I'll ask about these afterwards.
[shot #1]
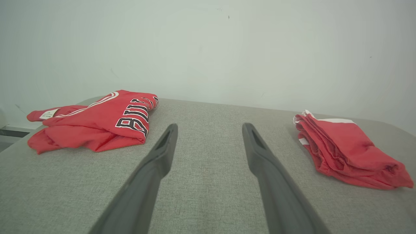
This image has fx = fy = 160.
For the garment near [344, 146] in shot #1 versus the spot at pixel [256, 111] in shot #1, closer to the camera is the garment near [344, 146] in shot #1.
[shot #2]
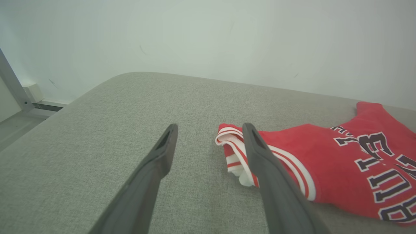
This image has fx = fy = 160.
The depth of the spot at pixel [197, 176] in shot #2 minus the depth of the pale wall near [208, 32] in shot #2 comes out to -33.7 cm.
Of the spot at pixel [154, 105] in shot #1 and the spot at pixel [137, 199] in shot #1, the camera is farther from the spot at pixel [154, 105] in shot #1.
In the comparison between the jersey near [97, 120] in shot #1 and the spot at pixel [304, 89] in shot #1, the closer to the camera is the jersey near [97, 120] in shot #1.
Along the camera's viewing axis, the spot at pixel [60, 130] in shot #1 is 25.5 cm out.
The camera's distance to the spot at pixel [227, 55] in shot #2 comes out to 56.1 cm.
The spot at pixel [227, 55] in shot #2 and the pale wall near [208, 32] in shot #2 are 10.0 cm apart.
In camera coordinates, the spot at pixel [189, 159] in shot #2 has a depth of 20.8 cm.
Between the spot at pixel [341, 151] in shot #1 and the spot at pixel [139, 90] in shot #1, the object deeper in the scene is the spot at pixel [139, 90] in shot #1.
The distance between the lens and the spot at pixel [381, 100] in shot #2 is 58.7 cm.
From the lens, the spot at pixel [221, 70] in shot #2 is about 59.2 cm away.
